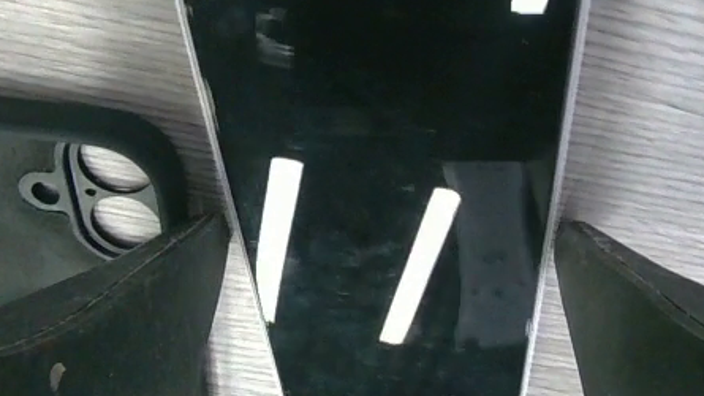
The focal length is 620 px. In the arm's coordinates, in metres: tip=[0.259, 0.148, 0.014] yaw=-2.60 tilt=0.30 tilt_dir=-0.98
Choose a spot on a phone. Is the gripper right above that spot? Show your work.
Phone: pixel (386, 60)
Spot straight below the gripper: (386, 234)
Error right in the image ≈ 0.000 m
Error up in the image ≈ 0.048 m
Image right, in the arm's axes = (cos(yaw), sin(yaw)) = (cos(-2.60), sin(-2.60)) = (-0.857, -0.516)
Image up, in the arm's axes = (-sin(yaw), cos(yaw)) = (0.516, -0.857)
Move = error right × image right + error up × image up = 0.000 × (-0.857, -0.516) + 0.048 × (0.516, -0.857) = (0.025, -0.041) m
New position = tip + move = (0.259, 0.148) + (0.025, -0.041) = (0.284, 0.107) m
Length of the move = √(0.025² + (-0.041)²) = 0.048 m
Lined up (within 0.02 m)? 0.048 ≥ 0.02, so no
